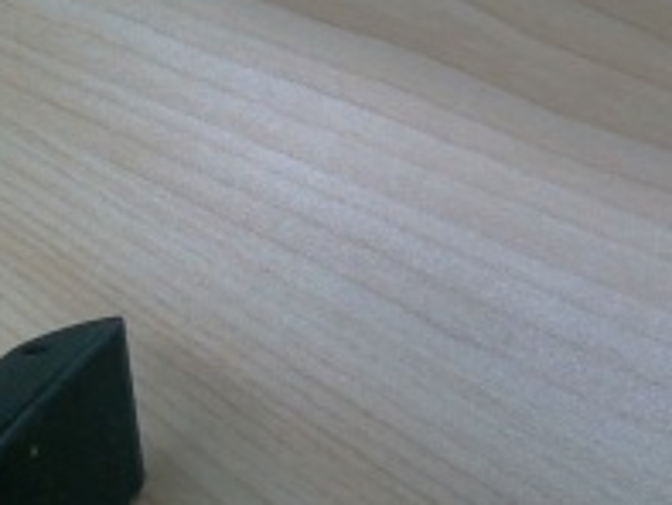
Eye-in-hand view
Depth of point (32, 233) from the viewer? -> approximately 93 millimeters
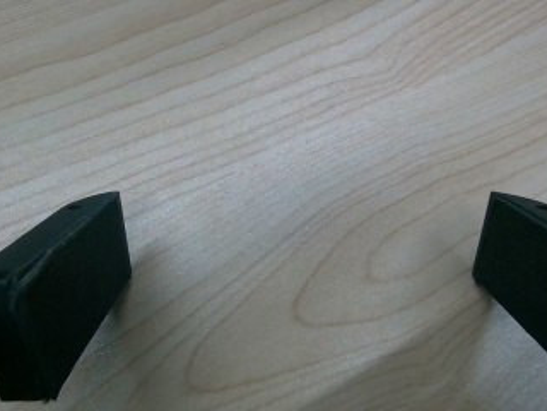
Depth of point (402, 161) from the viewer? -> approximately 123 millimeters
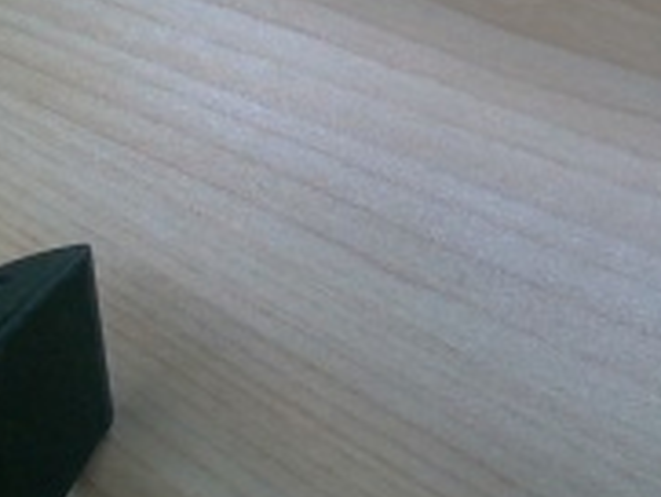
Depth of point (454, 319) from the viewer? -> approximately 79 millimeters
